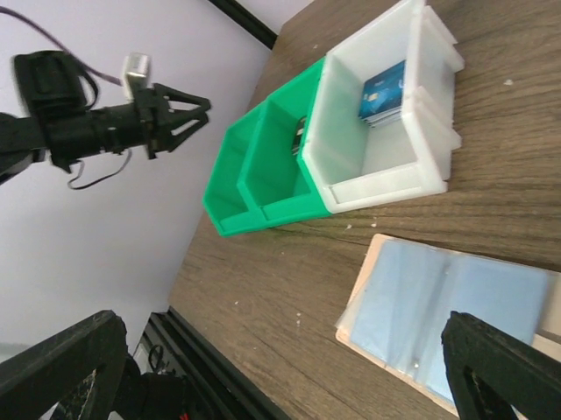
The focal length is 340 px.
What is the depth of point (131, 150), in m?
0.727
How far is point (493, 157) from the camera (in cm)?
26.6
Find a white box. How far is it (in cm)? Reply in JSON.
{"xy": [361, 165], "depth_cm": 37.7}
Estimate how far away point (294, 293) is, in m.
0.392
